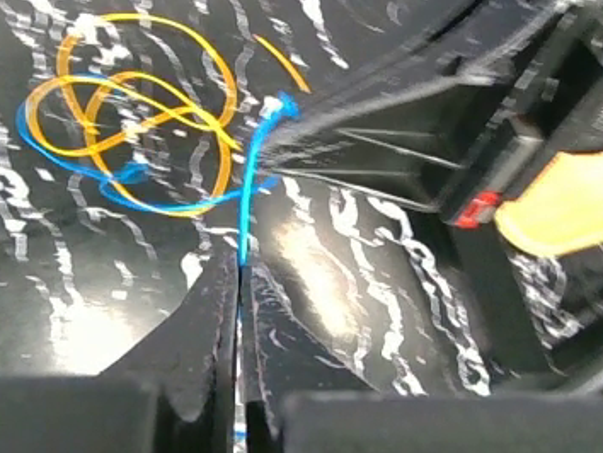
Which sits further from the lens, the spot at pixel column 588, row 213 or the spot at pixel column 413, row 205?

The spot at pixel column 588, row 213

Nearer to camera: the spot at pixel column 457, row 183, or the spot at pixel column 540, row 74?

The spot at pixel column 540, row 74

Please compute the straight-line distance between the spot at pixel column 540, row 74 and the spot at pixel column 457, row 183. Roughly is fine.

Roughly 5 cm

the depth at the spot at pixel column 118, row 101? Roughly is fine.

Roughly 47 cm

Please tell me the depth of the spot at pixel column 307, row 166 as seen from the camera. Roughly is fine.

Roughly 25 cm

